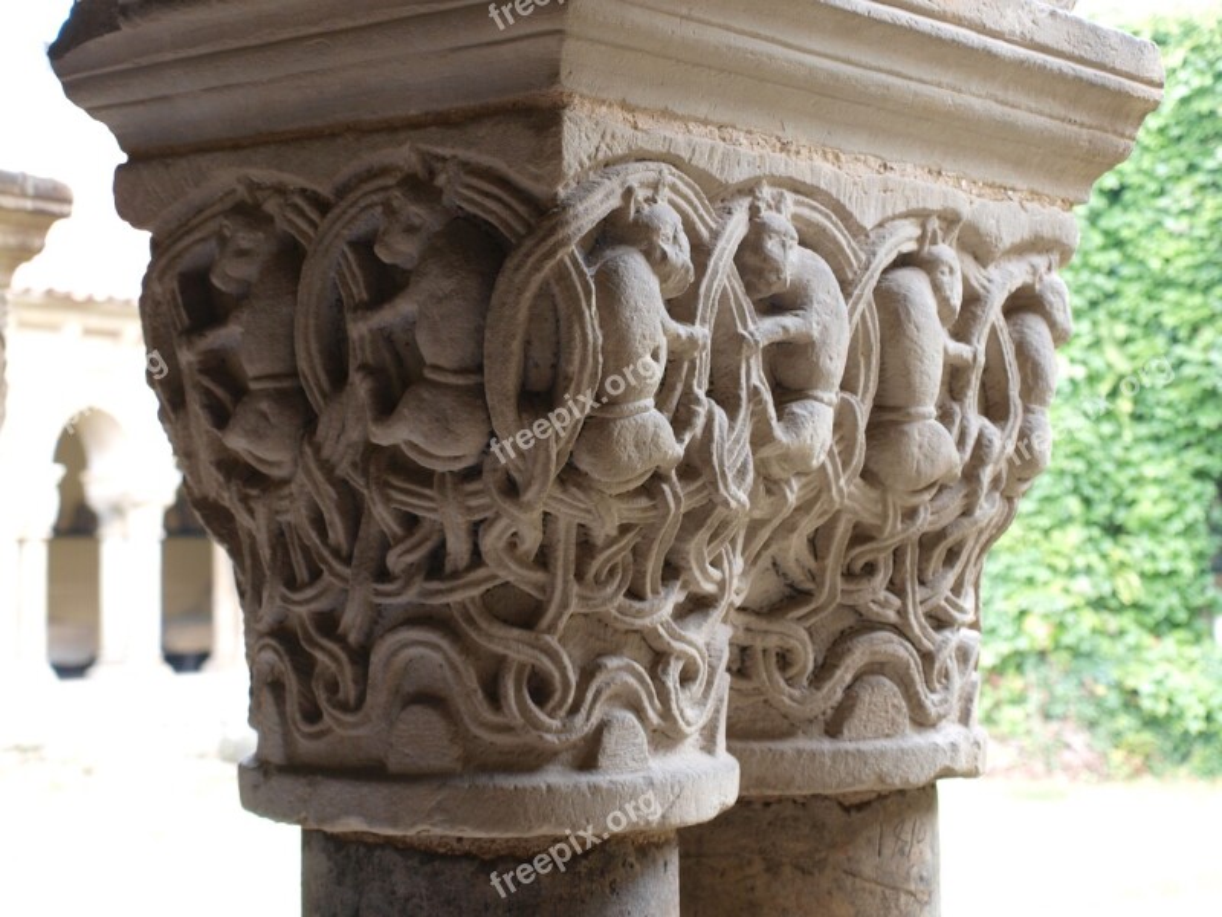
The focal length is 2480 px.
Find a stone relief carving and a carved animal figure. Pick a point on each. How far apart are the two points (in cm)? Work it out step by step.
Stone relief carving: pixel (594, 463), depth ~ 107.2 cm
Carved animal figure: pixel (637, 344), depth ~ 106.8 cm
Gap across the image ~ 5.5 cm
Depth gap = 107.2 - 106.8 = 0.4 cm
Straight-line distance = sqrt(gap across the image**2 + depth gap**2) = sqrt(5.5**2 + 0.4**2) = 5.5 cm
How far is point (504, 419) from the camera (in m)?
1.06
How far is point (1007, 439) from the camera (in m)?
1.30
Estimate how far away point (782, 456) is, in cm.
115.8
